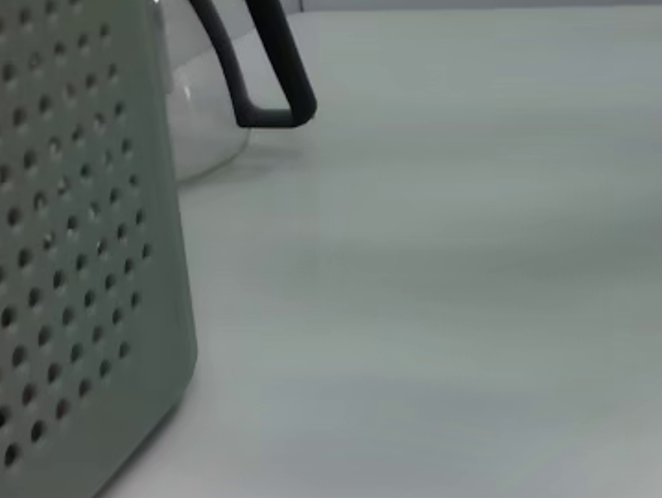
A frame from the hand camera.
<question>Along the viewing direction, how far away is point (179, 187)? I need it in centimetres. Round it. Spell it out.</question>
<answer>Fifty-five centimetres.</answer>
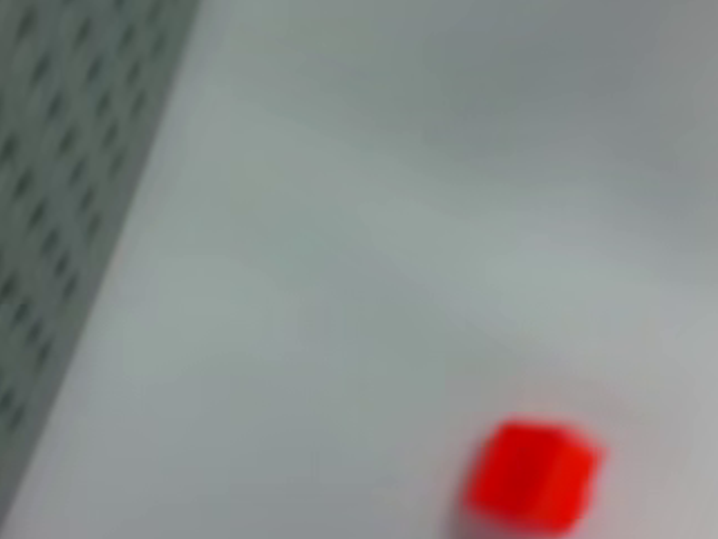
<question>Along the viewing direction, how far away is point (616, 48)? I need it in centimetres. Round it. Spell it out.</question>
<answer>Twenty-six centimetres.</answer>
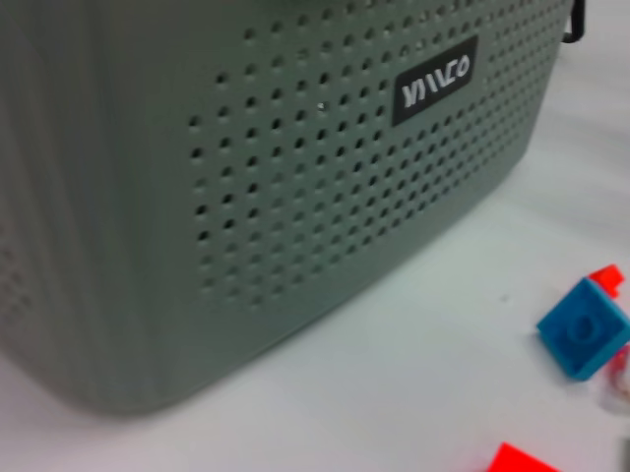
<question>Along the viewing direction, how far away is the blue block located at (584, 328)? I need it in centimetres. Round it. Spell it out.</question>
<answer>Twenty-six centimetres.</answer>
